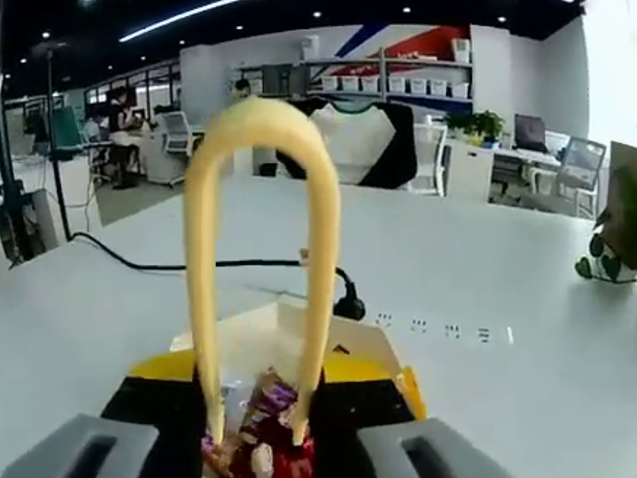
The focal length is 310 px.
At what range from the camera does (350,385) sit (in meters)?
0.083

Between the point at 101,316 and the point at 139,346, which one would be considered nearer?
the point at 139,346

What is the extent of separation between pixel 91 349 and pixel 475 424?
0.380 metres

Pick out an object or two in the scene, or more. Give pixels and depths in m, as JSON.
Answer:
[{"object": "white counter", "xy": [481, 362], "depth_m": 0.272}, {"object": "paper tray", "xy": [379, 347], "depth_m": 0.263}]

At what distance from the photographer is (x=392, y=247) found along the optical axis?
524 millimetres

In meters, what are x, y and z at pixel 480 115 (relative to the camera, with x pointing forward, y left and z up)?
(2.425, -1.569, 1.081)

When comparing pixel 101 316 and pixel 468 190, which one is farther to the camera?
pixel 468 190

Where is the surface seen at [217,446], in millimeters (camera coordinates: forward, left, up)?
(159, 57, -138)

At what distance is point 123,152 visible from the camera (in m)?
3.432

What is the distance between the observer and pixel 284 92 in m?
3.332

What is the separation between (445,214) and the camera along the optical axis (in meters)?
0.681

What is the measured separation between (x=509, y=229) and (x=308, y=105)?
2.442 feet

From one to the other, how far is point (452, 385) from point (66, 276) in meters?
0.533

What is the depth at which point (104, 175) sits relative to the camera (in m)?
3.579

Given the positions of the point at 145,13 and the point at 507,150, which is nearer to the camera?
the point at 507,150

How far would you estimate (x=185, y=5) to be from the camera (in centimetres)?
297.7

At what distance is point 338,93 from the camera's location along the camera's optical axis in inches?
172.87

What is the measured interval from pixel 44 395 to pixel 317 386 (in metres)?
0.282
